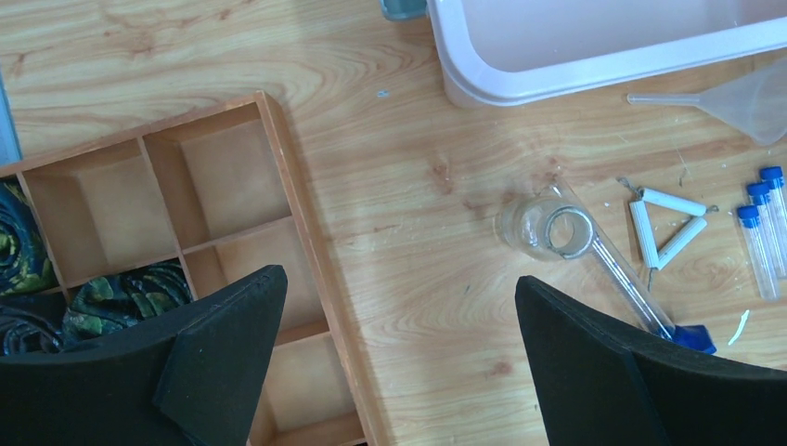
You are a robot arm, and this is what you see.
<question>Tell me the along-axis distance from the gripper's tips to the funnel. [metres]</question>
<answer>0.19 m.</answer>
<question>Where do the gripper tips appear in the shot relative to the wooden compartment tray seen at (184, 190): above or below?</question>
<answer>Below.</answer>
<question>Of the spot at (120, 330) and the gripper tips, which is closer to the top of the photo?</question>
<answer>The gripper tips.</answer>
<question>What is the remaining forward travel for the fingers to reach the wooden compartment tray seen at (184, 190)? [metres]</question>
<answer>0.13 m.</answer>
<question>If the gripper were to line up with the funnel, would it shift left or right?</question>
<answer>Right.</answer>
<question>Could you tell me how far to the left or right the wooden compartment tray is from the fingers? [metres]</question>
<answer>0.16 m left.</answer>
